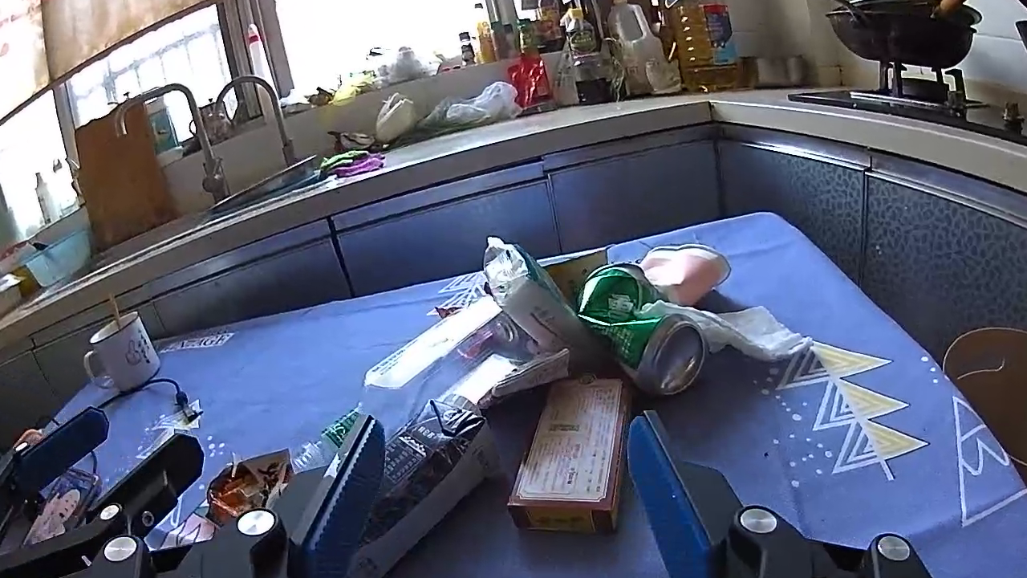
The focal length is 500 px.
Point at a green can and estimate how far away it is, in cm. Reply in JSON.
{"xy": [659, 349], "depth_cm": 30.5}
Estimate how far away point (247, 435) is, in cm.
40.6
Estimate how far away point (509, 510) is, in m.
0.282
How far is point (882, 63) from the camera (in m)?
0.658
